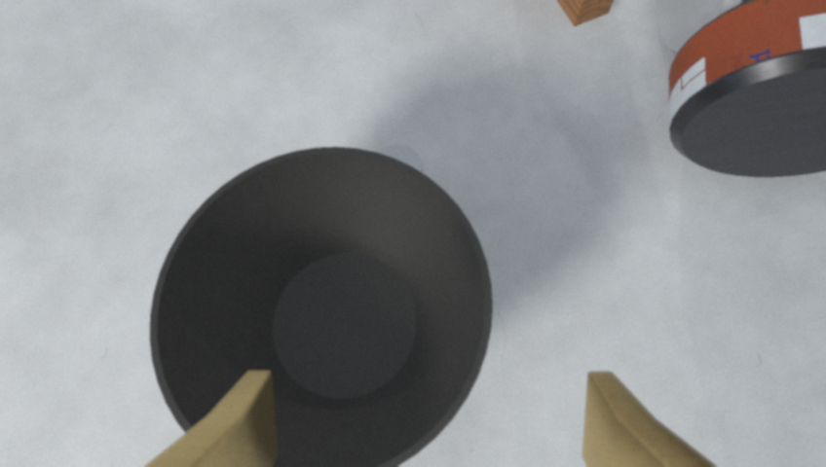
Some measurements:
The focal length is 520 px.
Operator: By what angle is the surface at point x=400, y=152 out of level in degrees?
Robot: 0°
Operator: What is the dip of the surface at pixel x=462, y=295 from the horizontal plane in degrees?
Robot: 62°
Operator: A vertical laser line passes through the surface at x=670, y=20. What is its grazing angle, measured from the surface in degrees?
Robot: 0°
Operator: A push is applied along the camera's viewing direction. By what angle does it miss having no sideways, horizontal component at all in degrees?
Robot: 20°
